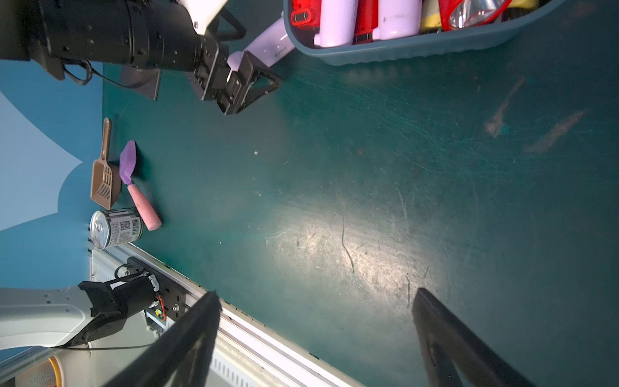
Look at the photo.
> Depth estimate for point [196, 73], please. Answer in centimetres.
24.4 centimetres
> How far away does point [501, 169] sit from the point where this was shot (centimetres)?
21.8 centimetres
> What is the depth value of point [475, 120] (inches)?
8.9 inches
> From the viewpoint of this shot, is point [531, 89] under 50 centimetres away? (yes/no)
yes
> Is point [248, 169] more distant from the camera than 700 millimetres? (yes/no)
no
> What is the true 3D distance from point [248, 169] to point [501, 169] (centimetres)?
32.4 centimetres
